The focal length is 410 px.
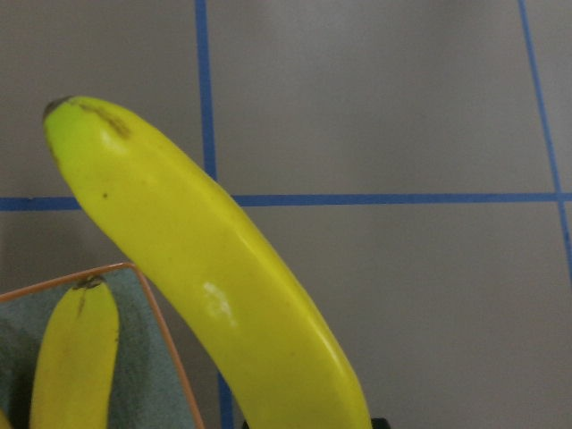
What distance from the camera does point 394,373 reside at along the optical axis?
0.382 meters

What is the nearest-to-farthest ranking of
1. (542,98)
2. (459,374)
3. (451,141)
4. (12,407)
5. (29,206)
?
(12,407)
(29,206)
(459,374)
(451,141)
(542,98)

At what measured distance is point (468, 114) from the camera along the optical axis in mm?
455

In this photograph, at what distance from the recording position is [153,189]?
125 millimetres

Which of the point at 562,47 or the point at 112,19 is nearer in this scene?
the point at 112,19

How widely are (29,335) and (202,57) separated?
10.04 inches

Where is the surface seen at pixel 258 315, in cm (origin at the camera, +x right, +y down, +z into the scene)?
(-0.8, 2.9, 11.9)

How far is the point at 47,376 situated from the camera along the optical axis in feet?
0.742

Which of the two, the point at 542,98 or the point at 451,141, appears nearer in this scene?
the point at 451,141

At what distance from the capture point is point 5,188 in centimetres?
30.3

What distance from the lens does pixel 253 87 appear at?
0.377 meters

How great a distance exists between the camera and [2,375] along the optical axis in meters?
0.249

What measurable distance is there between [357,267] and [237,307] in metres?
0.279

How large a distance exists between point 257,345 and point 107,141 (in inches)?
3.00

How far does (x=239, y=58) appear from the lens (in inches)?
14.84

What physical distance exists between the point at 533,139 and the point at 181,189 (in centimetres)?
48.4

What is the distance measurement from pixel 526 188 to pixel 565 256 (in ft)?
0.300

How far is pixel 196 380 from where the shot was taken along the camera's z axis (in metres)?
0.327

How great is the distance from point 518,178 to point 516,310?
0.146 metres

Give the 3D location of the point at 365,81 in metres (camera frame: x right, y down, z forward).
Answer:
(0.080, -0.136, 0.418)

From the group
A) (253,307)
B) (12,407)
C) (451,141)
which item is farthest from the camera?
(451,141)

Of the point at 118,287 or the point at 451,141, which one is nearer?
the point at 118,287

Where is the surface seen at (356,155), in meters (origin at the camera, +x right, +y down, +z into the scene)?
(0.068, -0.058, 0.402)
